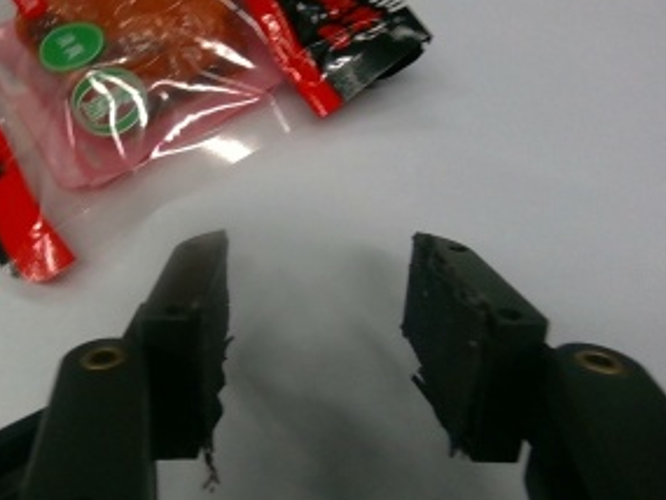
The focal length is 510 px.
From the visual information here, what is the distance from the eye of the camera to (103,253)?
4.84 inches

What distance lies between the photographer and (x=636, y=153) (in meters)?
0.165

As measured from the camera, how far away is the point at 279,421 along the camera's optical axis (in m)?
0.111

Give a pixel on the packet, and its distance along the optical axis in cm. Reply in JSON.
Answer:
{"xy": [125, 101], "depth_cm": 13.1}

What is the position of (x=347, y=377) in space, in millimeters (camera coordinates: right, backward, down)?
(3, -118, 29)

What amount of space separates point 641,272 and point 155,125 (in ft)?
0.444

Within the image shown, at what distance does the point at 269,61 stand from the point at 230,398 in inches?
3.71

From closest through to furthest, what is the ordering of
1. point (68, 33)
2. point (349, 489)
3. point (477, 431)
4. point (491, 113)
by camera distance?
1. point (477, 431)
2. point (349, 489)
3. point (68, 33)
4. point (491, 113)

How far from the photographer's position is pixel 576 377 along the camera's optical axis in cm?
6.6

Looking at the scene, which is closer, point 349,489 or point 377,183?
point 349,489

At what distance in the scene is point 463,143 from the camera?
0.158 metres

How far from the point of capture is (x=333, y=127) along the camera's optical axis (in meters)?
0.154

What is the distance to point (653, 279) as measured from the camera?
0.144 metres

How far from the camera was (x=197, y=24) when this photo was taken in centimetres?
14.3

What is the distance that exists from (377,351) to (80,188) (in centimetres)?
8.6

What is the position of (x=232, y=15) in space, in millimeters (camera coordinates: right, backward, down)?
(-29, -146, -69)

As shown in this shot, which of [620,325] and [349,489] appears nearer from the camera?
[349,489]

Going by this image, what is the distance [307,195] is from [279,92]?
0.110 feet
